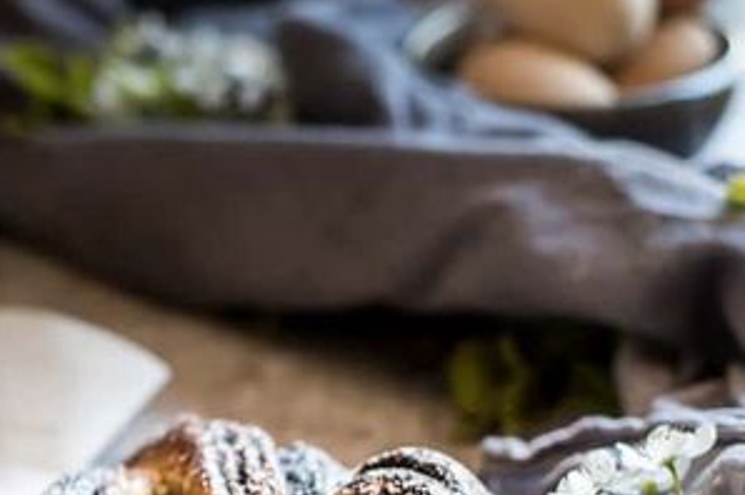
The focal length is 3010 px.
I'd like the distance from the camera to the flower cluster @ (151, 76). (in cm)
~90.8 centimeters
